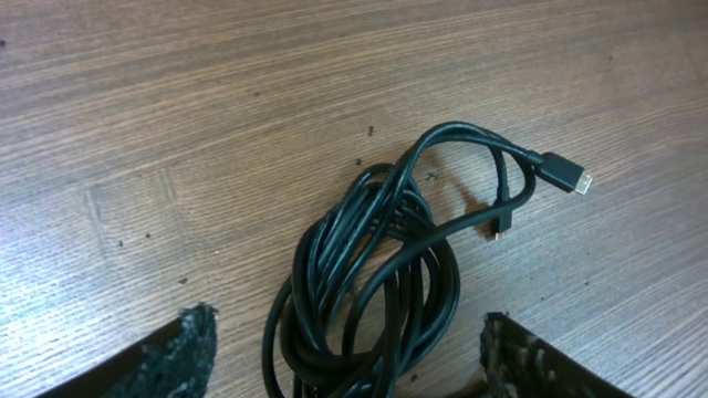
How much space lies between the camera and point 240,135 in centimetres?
20.4

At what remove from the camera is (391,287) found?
148mm

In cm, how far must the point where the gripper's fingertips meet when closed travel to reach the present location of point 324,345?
7.2

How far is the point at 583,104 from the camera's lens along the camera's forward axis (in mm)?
279

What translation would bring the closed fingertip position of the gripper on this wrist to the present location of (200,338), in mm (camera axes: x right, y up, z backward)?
(-36, 1, 10)

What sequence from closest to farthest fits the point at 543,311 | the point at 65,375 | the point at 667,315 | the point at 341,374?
the point at 341,374, the point at 65,375, the point at 543,311, the point at 667,315

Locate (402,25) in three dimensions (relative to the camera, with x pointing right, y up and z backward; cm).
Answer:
(3.3, 12.0, -24.7)

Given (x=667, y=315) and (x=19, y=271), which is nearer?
(x=19, y=271)

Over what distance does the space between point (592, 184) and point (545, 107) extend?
67mm

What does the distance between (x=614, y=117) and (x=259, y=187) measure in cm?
28.1

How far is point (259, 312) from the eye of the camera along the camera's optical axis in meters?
0.189

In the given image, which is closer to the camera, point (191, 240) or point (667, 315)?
point (191, 240)

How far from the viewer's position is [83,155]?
181 mm

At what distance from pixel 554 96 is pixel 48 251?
33.3 centimetres

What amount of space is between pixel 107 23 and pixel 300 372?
8.23 inches

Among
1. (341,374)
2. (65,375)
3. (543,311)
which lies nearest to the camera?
(341,374)

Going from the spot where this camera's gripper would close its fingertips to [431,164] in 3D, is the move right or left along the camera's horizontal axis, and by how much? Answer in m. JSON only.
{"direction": "right", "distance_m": 0.051}

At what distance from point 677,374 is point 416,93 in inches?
10.75

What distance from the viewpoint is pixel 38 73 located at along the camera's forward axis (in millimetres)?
182

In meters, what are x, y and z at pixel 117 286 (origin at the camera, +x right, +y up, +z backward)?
(-0.116, -0.043, -0.174)

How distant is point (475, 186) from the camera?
0.783 feet

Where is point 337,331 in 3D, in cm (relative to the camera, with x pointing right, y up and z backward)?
(-0.9, -7.2, -19.8)

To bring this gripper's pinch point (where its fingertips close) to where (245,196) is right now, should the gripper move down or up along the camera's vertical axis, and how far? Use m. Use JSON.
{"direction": "up", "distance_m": 0.036}

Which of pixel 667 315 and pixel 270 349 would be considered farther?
pixel 667 315

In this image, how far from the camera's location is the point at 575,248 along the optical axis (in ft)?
0.825

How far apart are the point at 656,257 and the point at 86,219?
0.376 m

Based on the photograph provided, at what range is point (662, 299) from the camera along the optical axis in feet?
0.864
